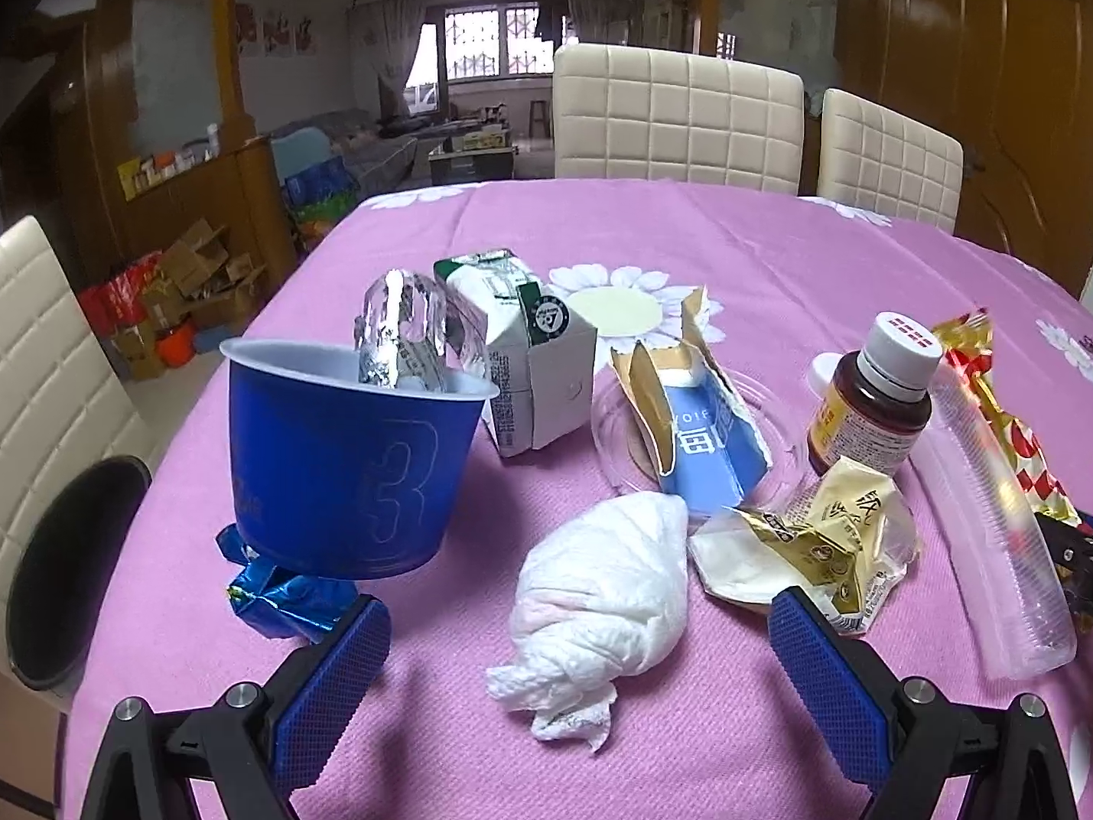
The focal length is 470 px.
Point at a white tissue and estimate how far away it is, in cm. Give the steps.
Location: (601, 598)
Opposite edges: (518, 586), (676, 641)
Span in pixels = sqrt((676 - 518)**2 + (641 - 586)**2) = 167 px
True span ~ 4.3 cm
Depth = focal length * true span / span in pixels = 470 * 4.3 / 167 = 12.1 cm
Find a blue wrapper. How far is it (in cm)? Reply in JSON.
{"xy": [278, 602], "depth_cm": 9.7}
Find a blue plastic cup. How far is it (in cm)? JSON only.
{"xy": [346, 474], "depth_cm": 9.8}
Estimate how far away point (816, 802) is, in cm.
9.4
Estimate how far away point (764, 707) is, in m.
0.116
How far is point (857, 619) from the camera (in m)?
0.115
